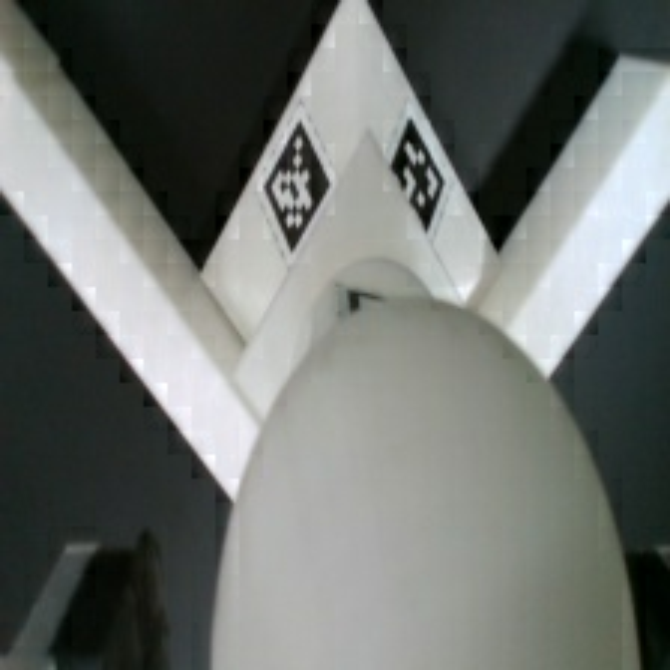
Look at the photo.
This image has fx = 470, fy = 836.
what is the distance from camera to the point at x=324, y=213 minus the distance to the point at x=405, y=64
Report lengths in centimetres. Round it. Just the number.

-5

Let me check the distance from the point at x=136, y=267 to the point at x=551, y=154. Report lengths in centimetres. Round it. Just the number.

16

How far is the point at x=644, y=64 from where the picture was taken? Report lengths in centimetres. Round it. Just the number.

17

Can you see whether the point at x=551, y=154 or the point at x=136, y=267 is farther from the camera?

point at x=551, y=154

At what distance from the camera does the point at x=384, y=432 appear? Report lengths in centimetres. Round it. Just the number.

7

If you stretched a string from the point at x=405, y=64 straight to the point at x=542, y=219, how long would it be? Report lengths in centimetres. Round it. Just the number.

6

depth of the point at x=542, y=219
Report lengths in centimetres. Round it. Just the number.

19

